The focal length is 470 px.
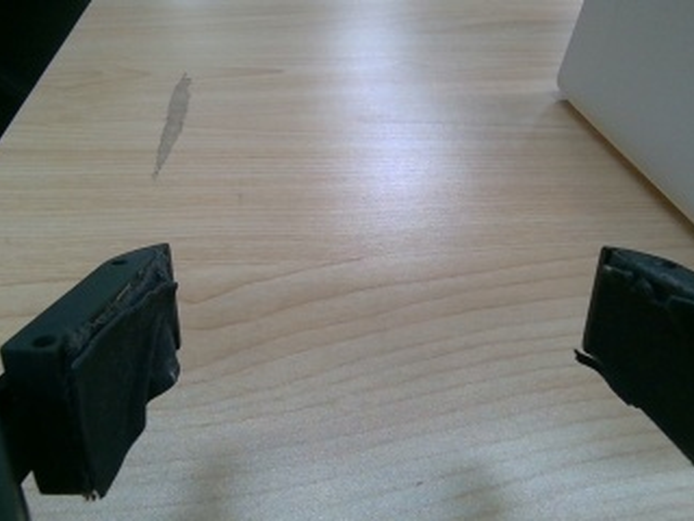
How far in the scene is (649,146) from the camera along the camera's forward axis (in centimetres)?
20.1

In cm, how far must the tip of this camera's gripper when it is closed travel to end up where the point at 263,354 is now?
4.3

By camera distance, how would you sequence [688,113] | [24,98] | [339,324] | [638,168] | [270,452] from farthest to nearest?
[24,98], [638,168], [688,113], [339,324], [270,452]

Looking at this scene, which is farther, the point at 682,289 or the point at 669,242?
the point at 669,242

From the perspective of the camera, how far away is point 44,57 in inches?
40.63

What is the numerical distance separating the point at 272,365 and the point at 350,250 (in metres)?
0.05

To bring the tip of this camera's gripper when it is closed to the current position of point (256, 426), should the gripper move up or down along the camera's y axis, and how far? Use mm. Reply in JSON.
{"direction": "down", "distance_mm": 35}

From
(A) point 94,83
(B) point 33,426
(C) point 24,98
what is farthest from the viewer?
(C) point 24,98

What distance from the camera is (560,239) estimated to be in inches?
7.07

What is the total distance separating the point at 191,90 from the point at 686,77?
0.22 m

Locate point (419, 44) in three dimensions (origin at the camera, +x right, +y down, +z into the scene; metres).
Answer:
(0.046, -0.137, 0.300)

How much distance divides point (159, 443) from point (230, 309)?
4.4 centimetres

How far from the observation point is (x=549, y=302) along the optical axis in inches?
6.20

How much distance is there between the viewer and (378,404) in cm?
12.8

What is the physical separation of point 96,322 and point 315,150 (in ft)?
0.51

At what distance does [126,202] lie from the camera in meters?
0.18

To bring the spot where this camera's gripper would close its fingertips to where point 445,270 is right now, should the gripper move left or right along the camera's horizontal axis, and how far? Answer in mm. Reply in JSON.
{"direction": "right", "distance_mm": 28}

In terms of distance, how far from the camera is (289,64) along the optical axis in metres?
0.27

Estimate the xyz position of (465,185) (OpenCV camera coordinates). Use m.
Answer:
(0.049, -0.031, 0.199)

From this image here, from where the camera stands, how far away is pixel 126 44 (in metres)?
0.27

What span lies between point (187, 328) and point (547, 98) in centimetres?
22.5

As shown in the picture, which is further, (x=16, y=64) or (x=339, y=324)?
(x=16, y=64)

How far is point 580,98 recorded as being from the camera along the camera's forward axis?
0.786 feet

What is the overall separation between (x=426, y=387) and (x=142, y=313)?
0.08 meters

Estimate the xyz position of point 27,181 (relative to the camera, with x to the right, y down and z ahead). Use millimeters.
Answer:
(-127, -31, 182)

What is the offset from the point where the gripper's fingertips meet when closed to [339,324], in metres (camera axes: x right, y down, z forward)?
(-0.009, 0.012, 0.032)
